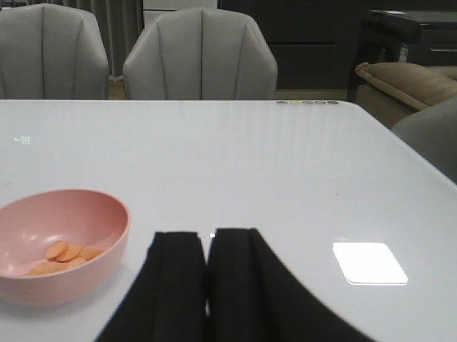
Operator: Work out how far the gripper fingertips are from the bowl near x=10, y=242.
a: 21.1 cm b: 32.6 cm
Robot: b
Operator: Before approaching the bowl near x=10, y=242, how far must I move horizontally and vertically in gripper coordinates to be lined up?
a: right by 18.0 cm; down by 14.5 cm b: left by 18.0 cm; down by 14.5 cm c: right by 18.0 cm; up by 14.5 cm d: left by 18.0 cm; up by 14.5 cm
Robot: b
